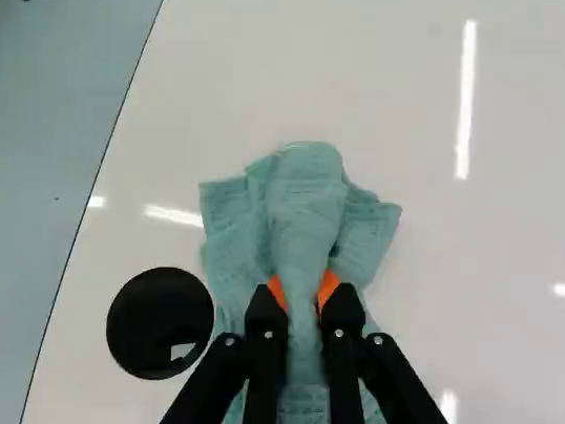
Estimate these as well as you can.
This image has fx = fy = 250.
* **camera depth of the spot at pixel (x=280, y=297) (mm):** 128
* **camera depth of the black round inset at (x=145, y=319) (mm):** 209
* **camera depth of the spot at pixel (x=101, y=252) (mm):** 231
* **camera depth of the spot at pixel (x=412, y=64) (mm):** 269
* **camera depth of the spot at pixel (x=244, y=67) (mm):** 282
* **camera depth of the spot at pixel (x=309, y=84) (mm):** 269
